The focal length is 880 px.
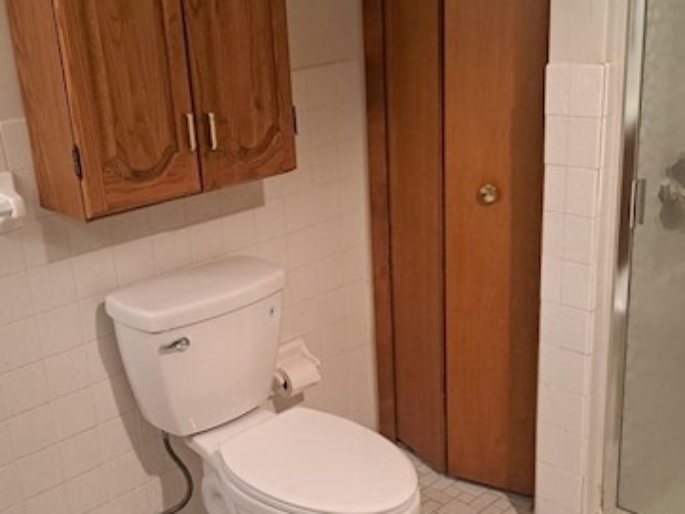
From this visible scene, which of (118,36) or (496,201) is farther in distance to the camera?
(496,201)

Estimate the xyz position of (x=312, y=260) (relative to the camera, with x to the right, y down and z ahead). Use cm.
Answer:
(-9, 1, 255)

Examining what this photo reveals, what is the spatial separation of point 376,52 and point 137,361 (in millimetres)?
1096

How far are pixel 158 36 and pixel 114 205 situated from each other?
0.36 metres

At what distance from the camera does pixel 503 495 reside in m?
2.58

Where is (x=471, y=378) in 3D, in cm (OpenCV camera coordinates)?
(37, 35, 257)

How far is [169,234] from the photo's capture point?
2.19 metres

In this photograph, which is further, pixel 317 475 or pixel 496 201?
pixel 496 201

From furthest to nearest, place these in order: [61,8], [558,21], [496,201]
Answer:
[496,201] → [558,21] → [61,8]

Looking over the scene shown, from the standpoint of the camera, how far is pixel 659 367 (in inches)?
83.0

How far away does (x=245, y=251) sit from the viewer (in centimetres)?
237

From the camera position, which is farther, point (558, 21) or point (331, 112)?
point (331, 112)

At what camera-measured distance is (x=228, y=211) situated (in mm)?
2311

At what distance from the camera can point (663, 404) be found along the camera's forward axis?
2129mm

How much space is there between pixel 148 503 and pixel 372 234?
1027mm

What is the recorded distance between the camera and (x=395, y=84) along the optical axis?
8.14 feet

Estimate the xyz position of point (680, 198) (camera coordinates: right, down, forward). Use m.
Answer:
(0.72, -0.12, 1.98)

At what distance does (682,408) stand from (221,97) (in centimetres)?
128

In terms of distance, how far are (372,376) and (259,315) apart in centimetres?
84

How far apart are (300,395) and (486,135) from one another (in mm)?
925

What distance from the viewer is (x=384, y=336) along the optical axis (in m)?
2.76

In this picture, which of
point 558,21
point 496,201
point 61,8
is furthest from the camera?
point 496,201

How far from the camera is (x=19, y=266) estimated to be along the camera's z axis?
1.92m
